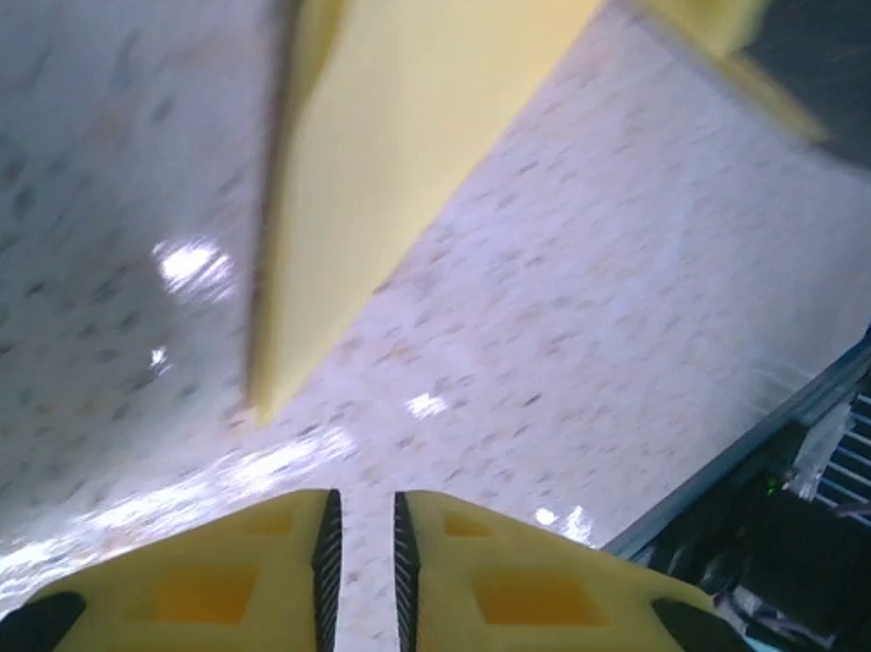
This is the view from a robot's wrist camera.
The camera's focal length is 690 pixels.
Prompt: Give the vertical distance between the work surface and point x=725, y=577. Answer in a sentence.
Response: Its height is 0.9 inches.

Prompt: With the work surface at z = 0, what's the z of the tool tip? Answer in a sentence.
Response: I'd estimate 1.2 inches.

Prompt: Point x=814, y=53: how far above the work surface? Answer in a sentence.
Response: Its height is 1.8 inches.

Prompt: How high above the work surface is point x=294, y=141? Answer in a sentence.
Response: Its height is 0.0 inches.

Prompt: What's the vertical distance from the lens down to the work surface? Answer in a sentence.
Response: The camera is at 3.1 inches.

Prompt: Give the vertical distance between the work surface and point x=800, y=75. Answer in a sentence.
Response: It's 1.8 inches up.

